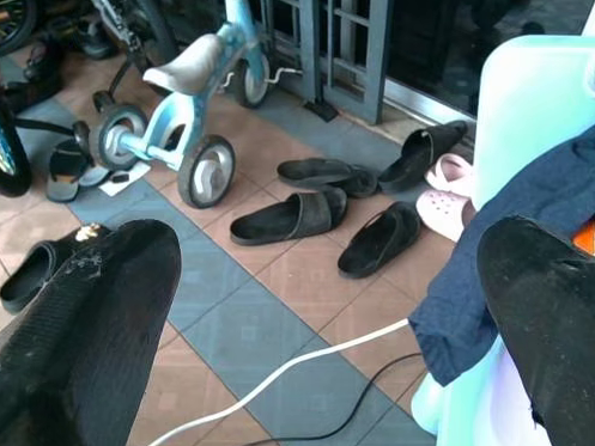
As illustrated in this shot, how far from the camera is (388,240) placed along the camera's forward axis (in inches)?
39.70

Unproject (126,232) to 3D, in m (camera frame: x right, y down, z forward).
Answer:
(-0.030, 0.002, 0.084)

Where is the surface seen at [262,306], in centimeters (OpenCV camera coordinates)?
(-7.1, 17.0, 98.3)

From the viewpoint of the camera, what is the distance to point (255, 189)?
1.19m

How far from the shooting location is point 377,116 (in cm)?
126.4

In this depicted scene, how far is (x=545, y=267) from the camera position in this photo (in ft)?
0.26

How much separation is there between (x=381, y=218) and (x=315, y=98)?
47.1cm

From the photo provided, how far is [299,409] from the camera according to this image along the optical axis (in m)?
0.85

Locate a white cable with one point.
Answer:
(271, 379)

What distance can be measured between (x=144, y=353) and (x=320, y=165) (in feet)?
3.63

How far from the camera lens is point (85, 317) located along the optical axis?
0.06m

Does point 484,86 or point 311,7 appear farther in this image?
point 311,7

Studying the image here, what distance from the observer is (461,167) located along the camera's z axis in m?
1.13

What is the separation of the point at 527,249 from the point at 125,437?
7.4 cm

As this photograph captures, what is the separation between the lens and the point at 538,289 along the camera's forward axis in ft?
0.26

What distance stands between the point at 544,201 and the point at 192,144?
0.96 m

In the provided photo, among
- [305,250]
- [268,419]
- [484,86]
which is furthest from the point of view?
[305,250]

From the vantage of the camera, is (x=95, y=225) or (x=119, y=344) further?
(x=95, y=225)
